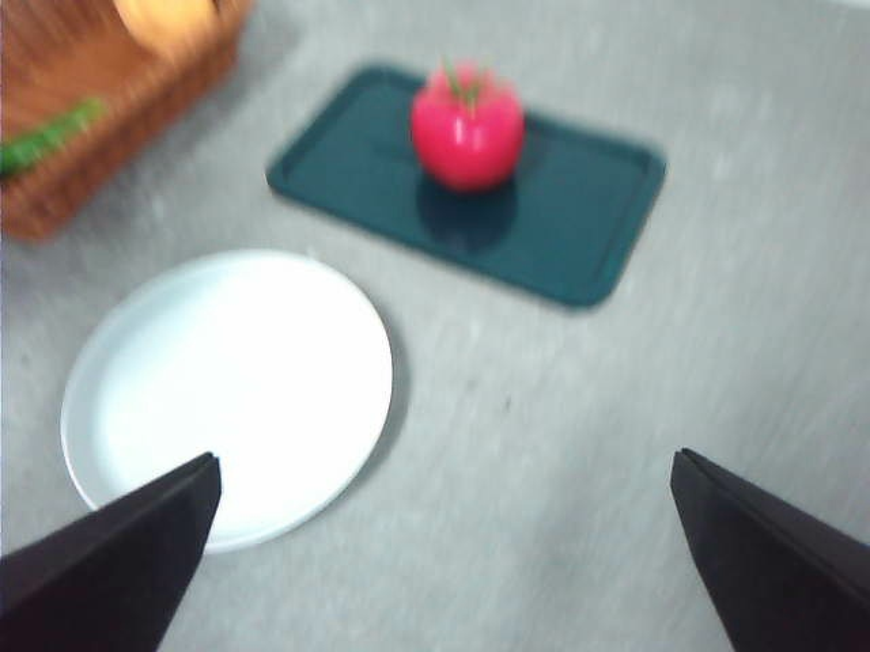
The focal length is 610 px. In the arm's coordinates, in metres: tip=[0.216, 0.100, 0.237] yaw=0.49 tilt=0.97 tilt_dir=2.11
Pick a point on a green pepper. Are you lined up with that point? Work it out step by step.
Green pepper: pixel (31, 146)
Where the gripper would land if it went straight down: (478, 633)
Error right in the image ≈ -0.302 m
Error up in the image ≈ 0.299 m
Image right, in the arm's axes = (cos(yaw), sin(yaw)) = (cos(0.49), sin(0.49)) = (0.882, 0.471)
Image up, in the arm's axes = (-sin(yaw), cos(yaw)) = (-0.471, 0.882)
Move = error right * image right + error up * image up = -0.302 * (0.882, 0.471) + 0.299 * (-0.471, 0.882) = (-0.407, 0.121) m
Goal = tip + move = (0.216, 0.100) + (-0.407, 0.121) = (-0.191, 0.221) m
Length of the move = sqrt((-0.407)^2 + 0.121^2) = 0.425 m
Lined up (within 0.02 m)? 0.425 >= 0.02, so no
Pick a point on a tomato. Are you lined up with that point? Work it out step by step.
Tomato: pixel (466, 114)
Where the gripper would land if it went straight down: (478, 633)
Error right in the image ≈ 0.002 m
Error up in the image ≈ 0.287 m
Image right, in the arm's axes = (cos(yaw), sin(yaw)) = (cos(0.49), sin(0.49)) = (0.882, 0.471)
Image up, in the arm's axes = (-sin(yaw), cos(yaw)) = (-0.471, 0.882)
Move = error right * image right + error up * image up = 0.002 * (0.882, 0.471) + 0.287 * (-0.471, 0.882) = (-0.133, 0.254) m
Goal = tip + move = (0.216, 0.100) + (-0.133, 0.254) = (0.083, 0.354) m
Length of the move = sqrt((-0.133)^2 + 0.254^2) = 0.287 m
Lined up (within 0.02 m)? 0.287 >= 0.02, so no
